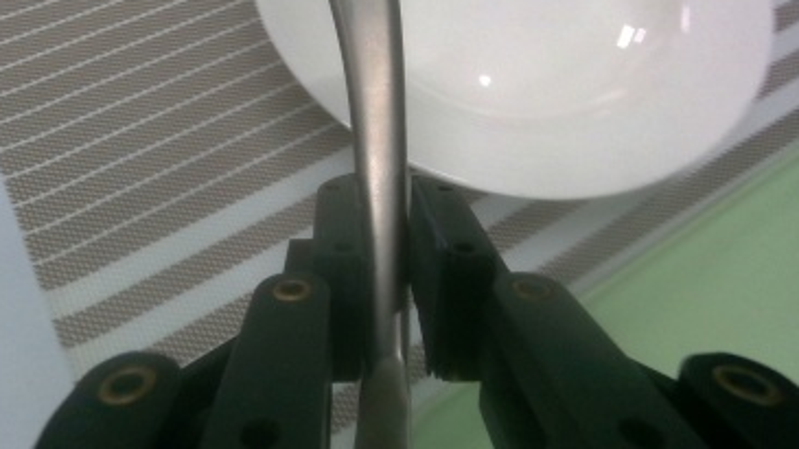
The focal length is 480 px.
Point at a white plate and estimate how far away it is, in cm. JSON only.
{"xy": [589, 27], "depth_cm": 21.4}
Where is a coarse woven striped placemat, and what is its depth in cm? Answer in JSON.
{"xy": [169, 147], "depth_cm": 19.2}
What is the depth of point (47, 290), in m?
0.169
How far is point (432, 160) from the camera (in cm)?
16.0
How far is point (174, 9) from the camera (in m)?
0.215
